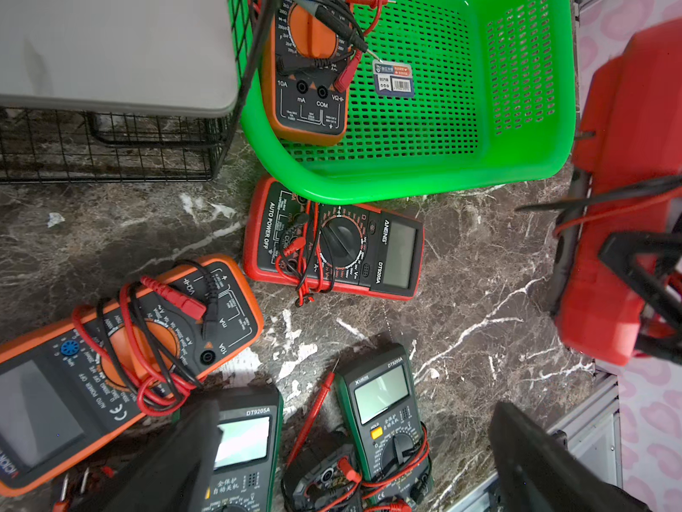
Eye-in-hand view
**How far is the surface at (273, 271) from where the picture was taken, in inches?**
9.6 inches

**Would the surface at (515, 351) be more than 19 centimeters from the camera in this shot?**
yep

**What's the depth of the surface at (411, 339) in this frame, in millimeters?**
353 millimeters

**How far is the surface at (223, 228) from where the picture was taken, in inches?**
10.3 inches

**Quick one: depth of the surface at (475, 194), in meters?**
0.393 meters

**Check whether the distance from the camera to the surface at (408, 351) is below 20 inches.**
yep

